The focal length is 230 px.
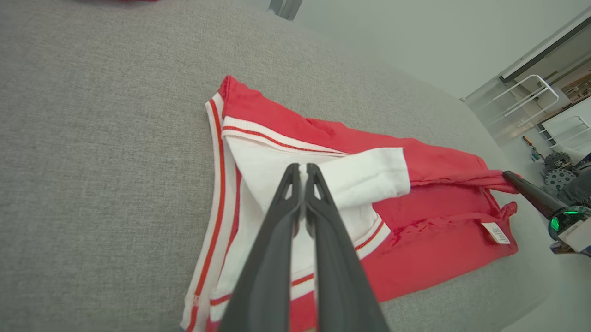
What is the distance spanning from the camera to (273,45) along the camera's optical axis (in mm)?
295

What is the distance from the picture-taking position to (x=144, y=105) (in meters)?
0.17

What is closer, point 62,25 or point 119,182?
point 119,182

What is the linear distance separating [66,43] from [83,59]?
2.2 centimetres

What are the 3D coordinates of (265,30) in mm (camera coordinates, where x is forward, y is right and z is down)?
(309, -41, -177)

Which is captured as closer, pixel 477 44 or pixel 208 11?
pixel 208 11

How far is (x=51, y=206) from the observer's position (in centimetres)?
12.3

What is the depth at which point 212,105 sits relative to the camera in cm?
19.2

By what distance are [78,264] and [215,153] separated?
105 mm

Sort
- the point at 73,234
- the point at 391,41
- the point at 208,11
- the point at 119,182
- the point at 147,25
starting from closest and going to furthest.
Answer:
the point at 73,234, the point at 119,182, the point at 147,25, the point at 208,11, the point at 391,41

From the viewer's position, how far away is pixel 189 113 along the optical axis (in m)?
0.19

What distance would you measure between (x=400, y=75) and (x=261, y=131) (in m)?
0.41

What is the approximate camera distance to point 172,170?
0.16m

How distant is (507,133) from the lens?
235.9cm

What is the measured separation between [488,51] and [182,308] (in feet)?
4.05

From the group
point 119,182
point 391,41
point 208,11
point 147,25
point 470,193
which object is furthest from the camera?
point 391,41

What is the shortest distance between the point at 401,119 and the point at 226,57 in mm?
264

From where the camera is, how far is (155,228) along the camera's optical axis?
0.14 metres

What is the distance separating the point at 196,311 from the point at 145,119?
138mm

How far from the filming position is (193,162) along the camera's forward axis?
170 millimetres

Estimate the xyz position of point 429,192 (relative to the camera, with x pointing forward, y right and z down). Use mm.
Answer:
(285, 171, 43)

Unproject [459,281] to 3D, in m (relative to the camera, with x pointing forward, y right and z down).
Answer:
(0.249, 0.186, 0.140)
